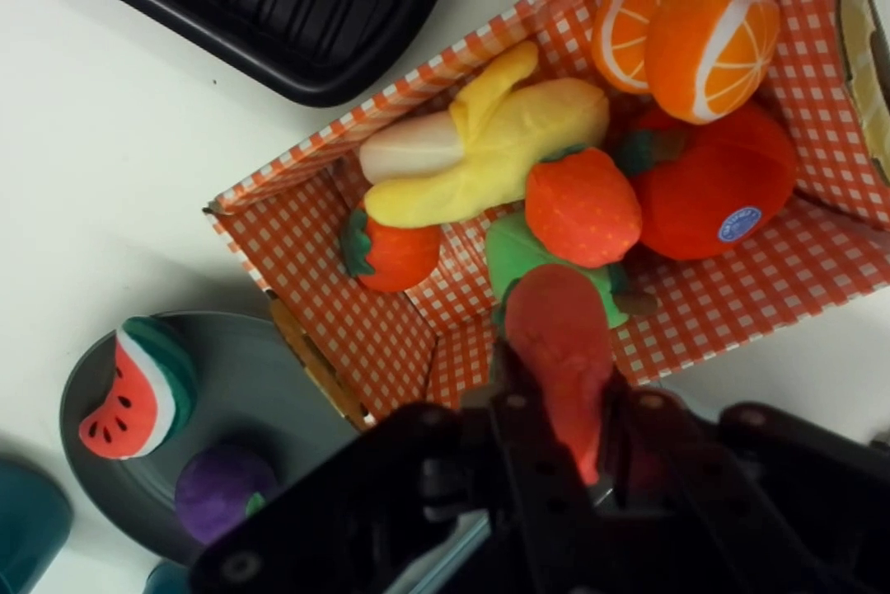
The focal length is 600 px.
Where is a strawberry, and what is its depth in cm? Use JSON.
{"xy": [582, 205], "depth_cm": 26.4}
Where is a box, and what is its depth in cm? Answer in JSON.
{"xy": [342, 288], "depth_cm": 32.8}
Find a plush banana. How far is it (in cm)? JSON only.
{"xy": [498, 148], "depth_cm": 28.5}
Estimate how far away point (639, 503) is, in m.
0.110
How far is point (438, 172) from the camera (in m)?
0.290
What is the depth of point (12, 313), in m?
0.429
